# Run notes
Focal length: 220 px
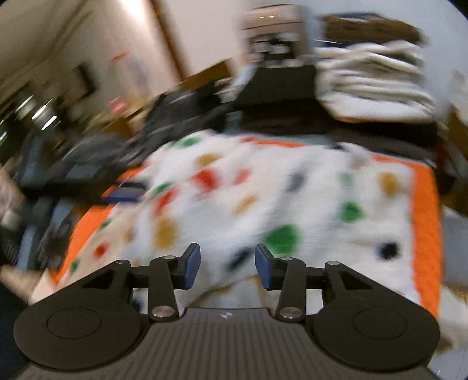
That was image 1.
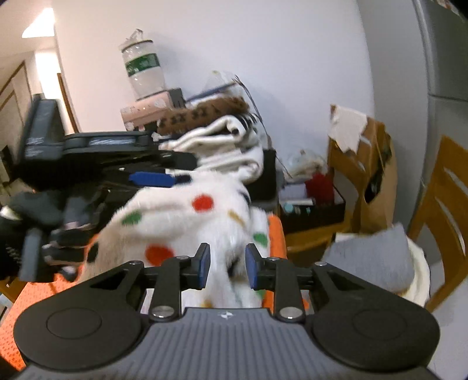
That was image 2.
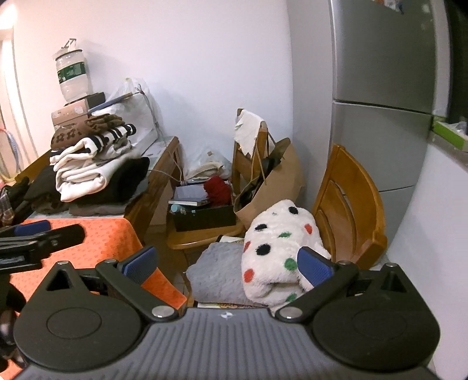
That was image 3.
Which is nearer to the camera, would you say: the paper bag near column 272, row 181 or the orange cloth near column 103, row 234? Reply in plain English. Looking at the paper bag near column 272, row 181 and the orange cloth near column 103, row 234, the camera sits closer to the orange cloth.
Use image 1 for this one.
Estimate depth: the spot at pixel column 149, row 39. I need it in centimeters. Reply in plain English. The estimated depth of the spot at pixel column 149, row 39 from the camera is 212.8 centimetres.
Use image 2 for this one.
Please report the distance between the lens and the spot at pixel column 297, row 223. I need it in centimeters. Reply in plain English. In camera coordinates, the spot at pixel column 297, row 223 has a depth of 88.5 centimetres.
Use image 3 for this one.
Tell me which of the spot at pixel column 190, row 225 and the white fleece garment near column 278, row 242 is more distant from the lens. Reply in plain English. Of the spot at pixel column 190, row 225 and the white fleece garment near column 278, row 242, the one with the larger depth is the spot at pixel column 190, row 225.
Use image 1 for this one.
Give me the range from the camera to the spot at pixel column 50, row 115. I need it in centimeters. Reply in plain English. The camera's distance to the spot at pixel column 50, row 115 comes out to 344.3 centimetres.
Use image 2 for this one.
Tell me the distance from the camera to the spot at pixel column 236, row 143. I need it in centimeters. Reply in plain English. The camera is separated from the spot at pixel column 236, row 143 by 49.0 centimetres.
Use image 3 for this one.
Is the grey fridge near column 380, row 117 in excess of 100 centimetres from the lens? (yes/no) no
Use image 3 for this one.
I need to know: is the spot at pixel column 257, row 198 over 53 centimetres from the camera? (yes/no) yes
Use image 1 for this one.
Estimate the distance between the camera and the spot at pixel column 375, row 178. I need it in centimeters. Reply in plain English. In camera coordinates, the spot at pixel column 375, row 178 has a depth of 26.4 centimetres.
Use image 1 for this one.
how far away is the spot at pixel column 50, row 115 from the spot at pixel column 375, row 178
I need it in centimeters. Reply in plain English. The distance separating the spot at pixel column 375, row 178 and the spot at pixel column 50, row 115 is roughly 553.9 centimetres.
